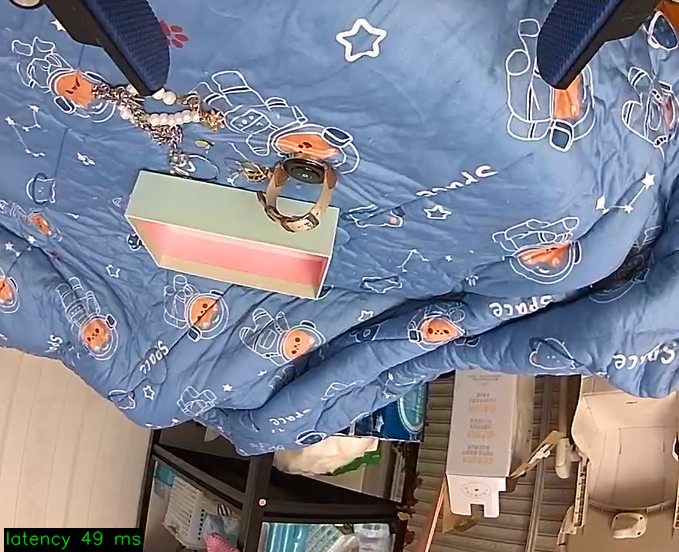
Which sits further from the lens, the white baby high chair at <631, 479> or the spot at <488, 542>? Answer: spot at <488, 542>
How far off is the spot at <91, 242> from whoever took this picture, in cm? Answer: 61.2
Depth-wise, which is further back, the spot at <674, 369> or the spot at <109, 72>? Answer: spot at <674, 369>
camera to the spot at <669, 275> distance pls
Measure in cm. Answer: 34.9
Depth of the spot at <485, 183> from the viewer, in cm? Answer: 32.6
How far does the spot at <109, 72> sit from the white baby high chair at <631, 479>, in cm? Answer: 161.1
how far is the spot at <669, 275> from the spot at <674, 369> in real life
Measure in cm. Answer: 10.9
